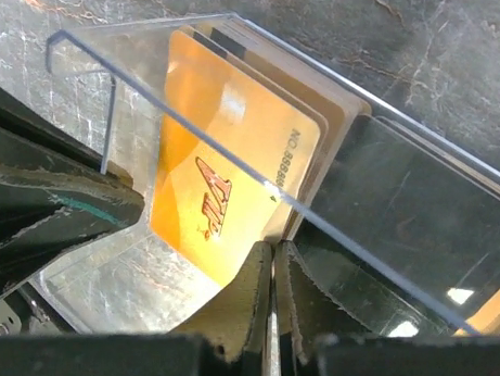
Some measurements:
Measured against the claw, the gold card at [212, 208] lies left.
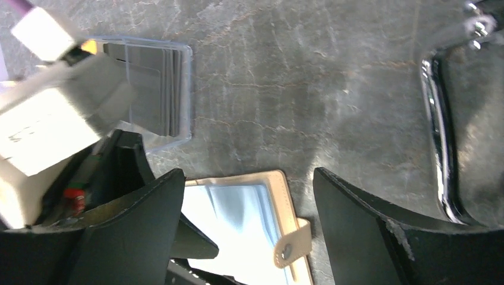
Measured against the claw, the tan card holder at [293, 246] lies right.
